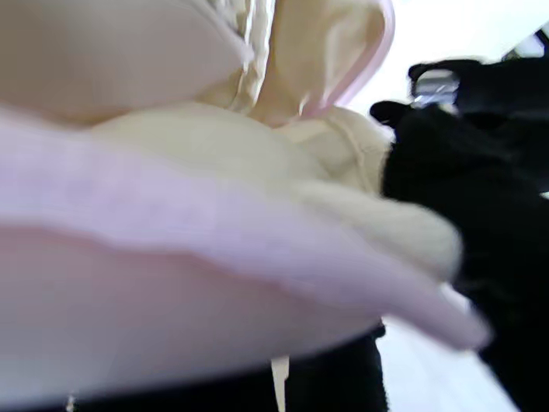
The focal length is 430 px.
lens-to-spot at pixel (441,21) distance:
39.7 cm
range to the spot at pixel (505,1):
45.0 cm
farther of the spot at pixel (448,405) and the spot at pixel (510,82):
the spot at pixel (448,405)
camera-to-spot at pixel (529,73) distance:
16.4 cm
the spot at pixel (397,65) distance from viewpoint:
45.4 cm
viewer distance to the spot at pixel (408,350):
51.6 cm
Euclidean the spot at pixel (505,1)–the spot at pixel (441,21):
11.1 cm
